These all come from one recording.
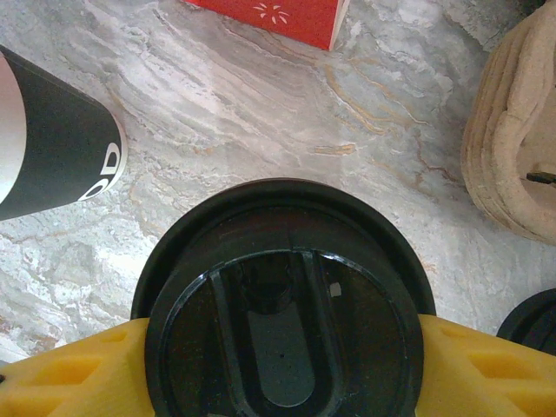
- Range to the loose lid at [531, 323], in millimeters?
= 190
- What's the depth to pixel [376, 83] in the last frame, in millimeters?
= 201
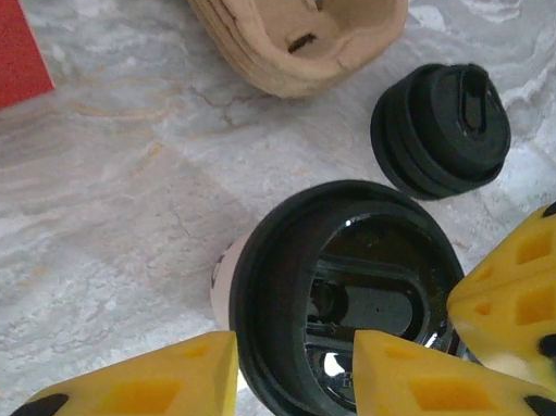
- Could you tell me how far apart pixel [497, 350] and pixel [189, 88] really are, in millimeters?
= 209
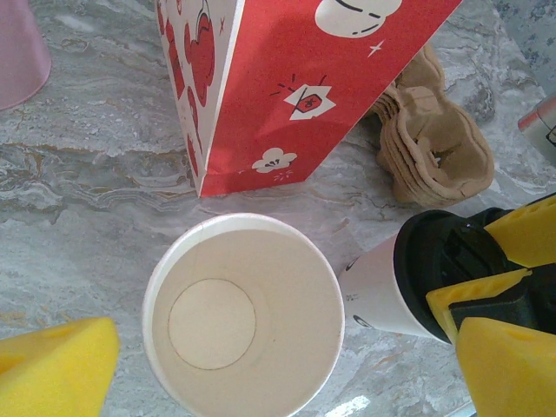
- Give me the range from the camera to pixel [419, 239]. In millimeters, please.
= 217
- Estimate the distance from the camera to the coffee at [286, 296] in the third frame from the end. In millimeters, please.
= 81
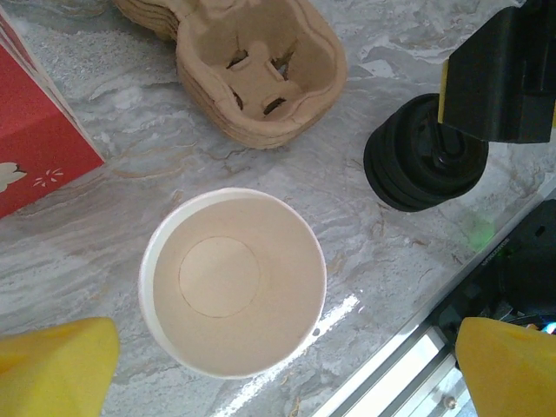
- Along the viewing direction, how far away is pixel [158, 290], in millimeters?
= 161
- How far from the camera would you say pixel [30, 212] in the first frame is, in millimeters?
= 153
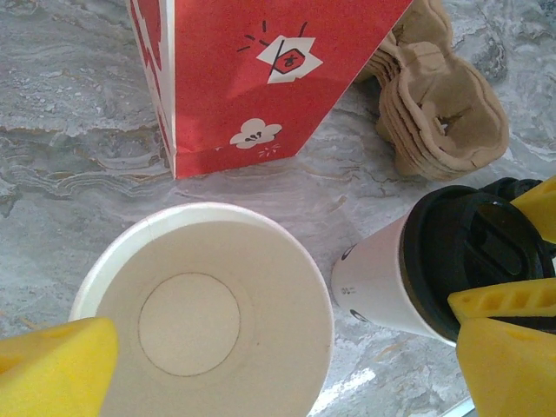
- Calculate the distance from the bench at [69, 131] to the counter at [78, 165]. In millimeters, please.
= 29
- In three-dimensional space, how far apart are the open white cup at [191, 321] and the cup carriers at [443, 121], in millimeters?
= 298
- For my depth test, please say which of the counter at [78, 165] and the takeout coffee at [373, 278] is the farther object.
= counter
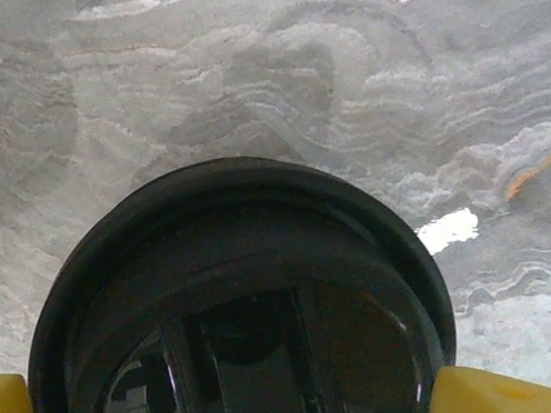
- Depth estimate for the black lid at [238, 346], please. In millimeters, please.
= 92
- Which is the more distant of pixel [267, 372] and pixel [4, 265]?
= pixel [4, 265]
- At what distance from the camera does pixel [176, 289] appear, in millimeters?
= 85
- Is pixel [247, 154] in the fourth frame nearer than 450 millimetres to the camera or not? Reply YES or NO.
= YES.
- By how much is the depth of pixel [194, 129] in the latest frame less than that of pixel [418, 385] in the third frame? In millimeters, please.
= 172
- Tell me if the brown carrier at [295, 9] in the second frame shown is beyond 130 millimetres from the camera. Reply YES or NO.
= YES.
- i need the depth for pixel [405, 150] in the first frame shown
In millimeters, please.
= 202
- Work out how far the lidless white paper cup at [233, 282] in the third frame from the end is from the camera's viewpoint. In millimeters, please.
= 265
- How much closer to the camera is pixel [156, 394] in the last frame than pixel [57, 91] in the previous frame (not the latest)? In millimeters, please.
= 171
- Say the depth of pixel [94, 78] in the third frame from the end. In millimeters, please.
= 266
